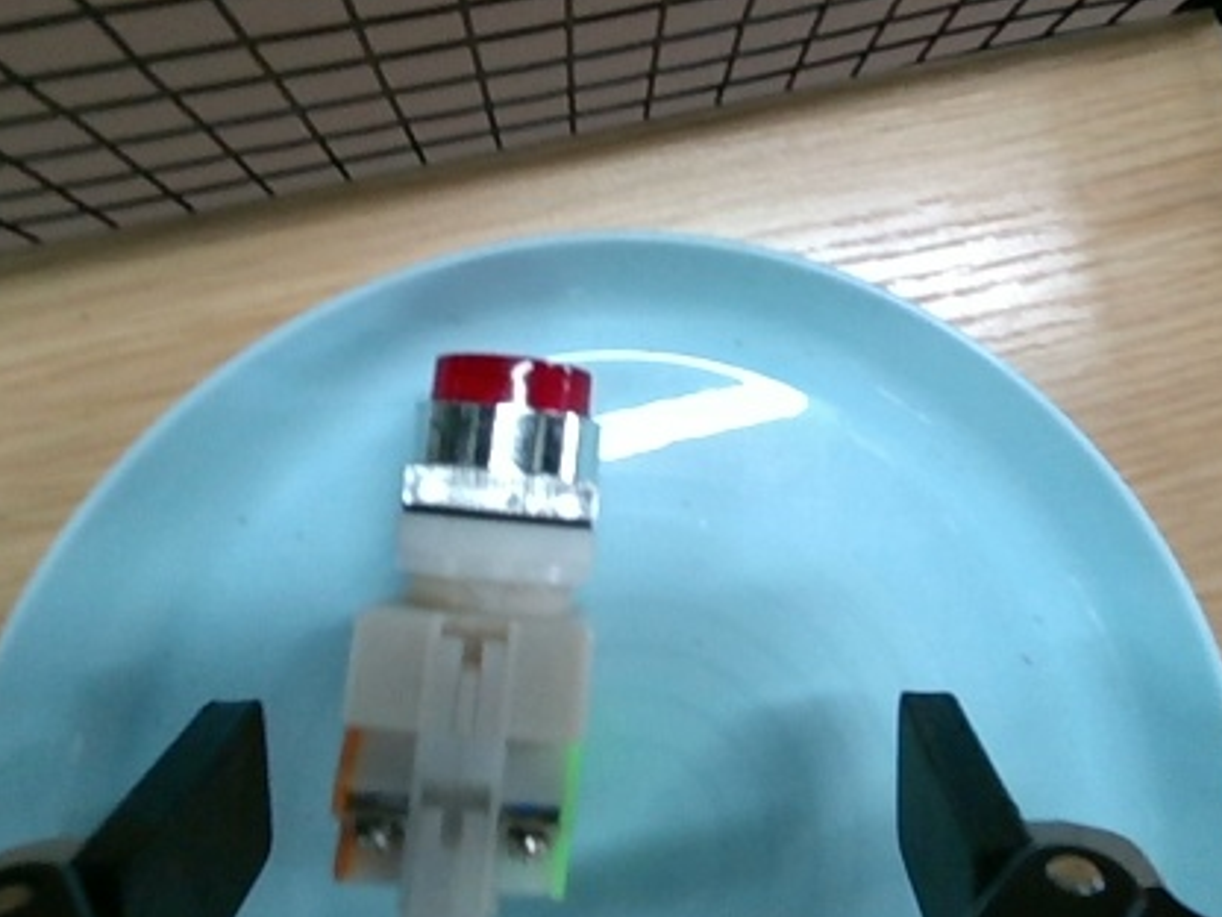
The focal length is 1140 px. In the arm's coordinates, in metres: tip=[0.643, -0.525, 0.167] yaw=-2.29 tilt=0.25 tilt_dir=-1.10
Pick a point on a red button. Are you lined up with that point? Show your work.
Red button: pixel (489, 380)
Spot straight below the gripper: (586, 728)
Offset right in the picture ≈ -0.013 m
Offset up in the picture ≈ 0.050 m
Picture right, in the arm's axes = (cos(yaw), sin(yaw)) = (cos(-2.29), sin(-2.29)) = (-0.659, -0.752)
Picture up, in the arm's axes = (-sin(yaw), cos(yaw)) = (0.752, -0.659)
Move = offset right × picture right + offset up × picture up = -0.013 × (-0.659, -0.752) + 0.050 × (0.752, -0.659) = (0.046, -0.023) m
New position = tip + move = (0.643, -0.525) + (0.046, -0.023) = (0.689, -0.548) m
Length of the move = √(0.046² + (-0.023)²) = 0.051 m
Lined up (within 0.02 m)? 0.051 ≥ 0.02, so no
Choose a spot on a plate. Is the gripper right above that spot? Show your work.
Plate: pixel (856, 518)
Spot straight below the gripper: (586, 728)
Offset right in the picture ≈ 0.045 m
Offset up in the picture ≈ 0.027 m
Picture right, in the arm's axes = (cos(yaw), sin(yaw)) = (cos(-2.29), sin(-2.29)) = (-0.659, -0.752)
Picture up, in the arm's axes = (-sin(yaw), cos(yaw)) = (0.752, -0.659)
Move = offset right × picture right + offset up × picture up = 0.045 × (-0.659, -0.752) + 0.027 × (0.752, -0.659) = (-0.009, -0.052) m
New position = tip + move = (0.643, -0.525) + (-0.009, -0.052) = (0.634, -0.577) m
Length of the move = √((-0.009)² + (-0.052)²) = 0.053 m
Lined up (within 0.02 m)? 0.053 ≥ 0.02, so no
